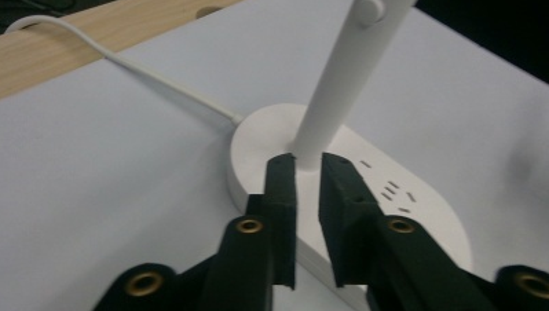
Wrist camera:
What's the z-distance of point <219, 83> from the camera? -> 272 mm
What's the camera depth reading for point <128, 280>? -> 58 mm
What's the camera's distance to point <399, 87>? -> 326 mm
